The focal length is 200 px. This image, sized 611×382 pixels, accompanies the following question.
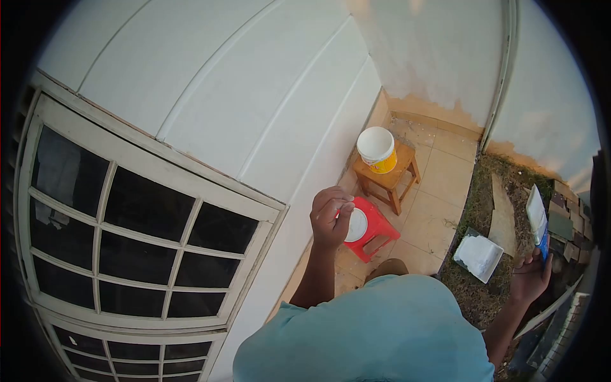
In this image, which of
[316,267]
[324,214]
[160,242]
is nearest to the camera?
[324,214]

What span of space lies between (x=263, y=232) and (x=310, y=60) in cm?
81.8

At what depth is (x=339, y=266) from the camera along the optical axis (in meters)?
1.41

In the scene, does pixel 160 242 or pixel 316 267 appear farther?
pixel 160 242

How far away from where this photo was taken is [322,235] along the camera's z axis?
356mm

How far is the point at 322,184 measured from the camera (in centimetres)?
110.4

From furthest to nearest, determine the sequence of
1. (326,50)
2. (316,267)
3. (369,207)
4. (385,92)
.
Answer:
(385,92), (369,207), (326,50), (316,267)

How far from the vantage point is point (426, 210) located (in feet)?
3.88

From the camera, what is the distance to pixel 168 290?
22.54 inches

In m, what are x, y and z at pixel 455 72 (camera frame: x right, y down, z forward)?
(0.887, -0.754, 0.721)

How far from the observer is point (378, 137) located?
3.208 ft

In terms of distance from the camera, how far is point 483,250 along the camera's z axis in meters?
0.90

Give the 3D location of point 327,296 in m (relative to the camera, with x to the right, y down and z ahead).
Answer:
(0.046, 0.218, 0.402)

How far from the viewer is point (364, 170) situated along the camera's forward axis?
1051mm

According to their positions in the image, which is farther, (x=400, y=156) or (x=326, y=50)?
(x=400, y=156)

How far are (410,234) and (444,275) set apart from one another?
0.41 meters

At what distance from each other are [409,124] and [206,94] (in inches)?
59.01

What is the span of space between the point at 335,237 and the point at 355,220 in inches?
26.66

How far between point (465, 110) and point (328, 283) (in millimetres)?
1371

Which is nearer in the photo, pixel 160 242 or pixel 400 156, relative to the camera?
pixel 160 242

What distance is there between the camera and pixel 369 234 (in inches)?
38.05

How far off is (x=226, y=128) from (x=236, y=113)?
0.203 ft

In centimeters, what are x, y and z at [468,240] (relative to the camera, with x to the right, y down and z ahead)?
(112.4, 28.9, 99.1)
